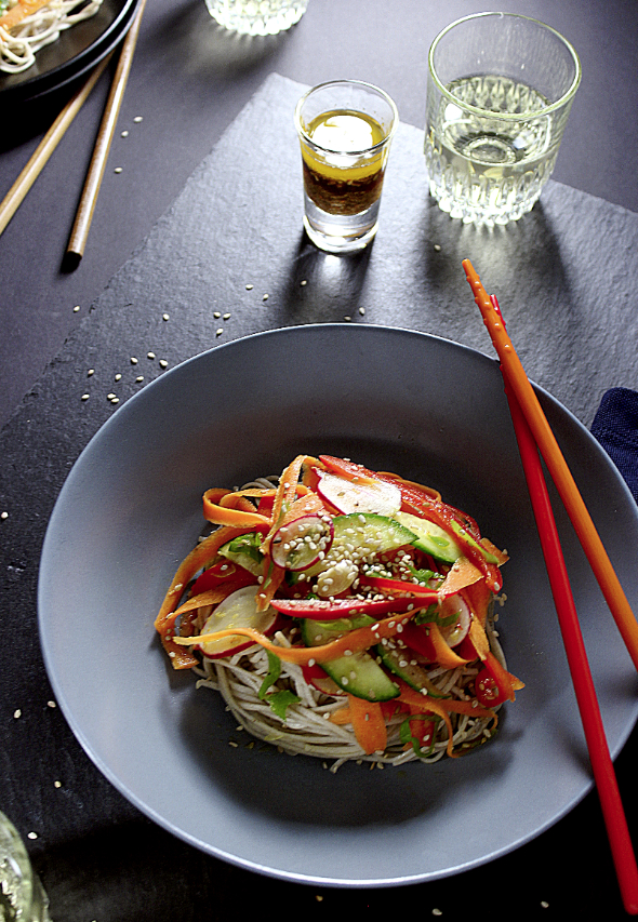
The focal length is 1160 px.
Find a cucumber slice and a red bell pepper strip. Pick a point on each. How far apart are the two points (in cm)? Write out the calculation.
Cucumber slice: at (356, 548), depth ≈ 44.5 cm
Red bell pepper strip: at (350, 606), depth ≈ 43.0 cm
Difference across the image ≈ 2.1 cm
Depth difference = 44.5 − 43.0 = 1.5 cm
Total distance = √(difference across the image² + depth difference²) = √(2.1² + 1.5²) = 2.6 cm
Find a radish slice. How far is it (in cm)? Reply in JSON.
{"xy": [359, 495], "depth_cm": 46.2}
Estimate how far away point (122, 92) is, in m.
0.68
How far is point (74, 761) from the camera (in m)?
0.47
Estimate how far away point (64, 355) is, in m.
0.58
